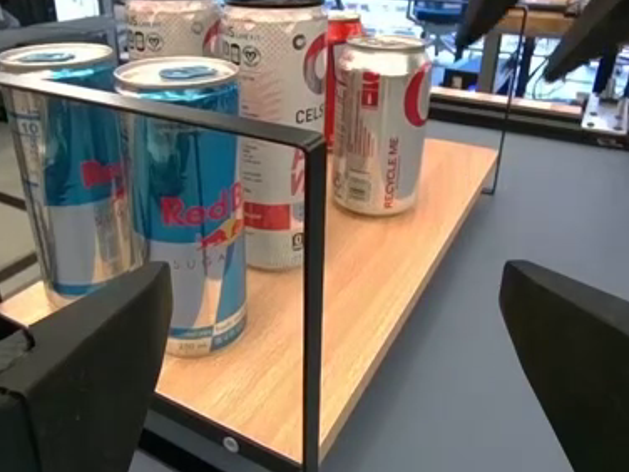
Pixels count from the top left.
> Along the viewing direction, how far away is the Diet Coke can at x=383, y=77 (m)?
around 0.352 m
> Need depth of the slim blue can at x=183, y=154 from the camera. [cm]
around 21.8 cm
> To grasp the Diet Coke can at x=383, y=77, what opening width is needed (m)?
around 0.058 m
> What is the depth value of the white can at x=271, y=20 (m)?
around 0.266 m
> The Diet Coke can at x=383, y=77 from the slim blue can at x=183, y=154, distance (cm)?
around 18.0 cm
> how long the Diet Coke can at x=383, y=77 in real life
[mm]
around 125 mm
